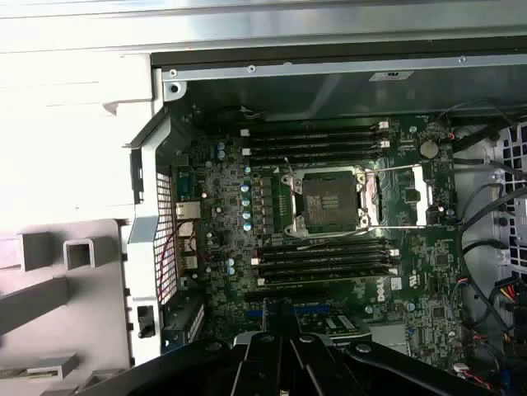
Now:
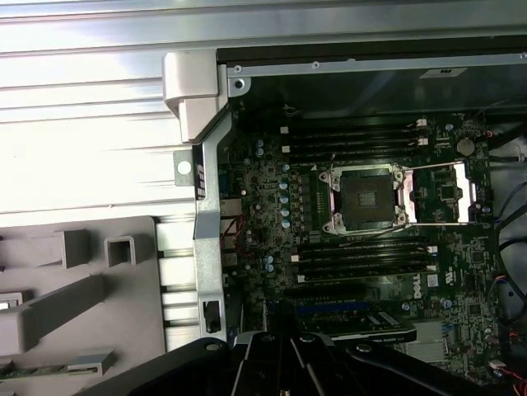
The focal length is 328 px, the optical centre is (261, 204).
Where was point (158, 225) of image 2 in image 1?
[122, 228]
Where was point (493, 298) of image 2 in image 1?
[457, 301]
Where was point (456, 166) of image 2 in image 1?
[414, 169]
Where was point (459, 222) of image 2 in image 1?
[417, 225]
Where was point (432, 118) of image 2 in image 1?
[396, 120]
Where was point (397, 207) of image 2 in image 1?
[360, 210]
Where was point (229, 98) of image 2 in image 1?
[165, 102]
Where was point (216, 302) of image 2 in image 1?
[151, 306]
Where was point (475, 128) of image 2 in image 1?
[439, 130]
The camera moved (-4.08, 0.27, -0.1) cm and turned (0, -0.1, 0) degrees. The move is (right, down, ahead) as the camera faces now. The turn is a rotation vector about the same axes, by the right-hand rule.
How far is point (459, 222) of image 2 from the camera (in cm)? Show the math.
In image 1: (417, 225)
Lens distortion: small
Without the rotation = (417, 225) rotated by (0, 0.1, 0) degrees = (418, 225)
Parallax in x = 418 - 459 = -41 px
Pixels from centre = 418 - 261 = 157 px
Depth = (focal length * move right - pixels from centre * move ahead) / parallax = (328 * (-4.08) - 157 * (-0.1)) / (-41) = (-1338.24 - (-15.7)) / (-41) = -1322.54 / (-41) = 32.3 cm
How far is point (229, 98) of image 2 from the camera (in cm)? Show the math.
In image 1: (165, 102)
Lens distortion: small
Without the rotation = (165, 102) rotated by (0, 0.1, 0) degrees = (166, 102)
Parallax in x = 166 - 229 = -63 px
Pixels from centre = 166 - 261 = -95 px
Depth = (focal length * move right - pixels from centre * move ahead) / parallax = (328 * (-4.08) - (-95) * (-0.1)) / (-63) = (-1338.24 - 9.5) / (-63) = -1347.74 / (-63) = 21.4 cm
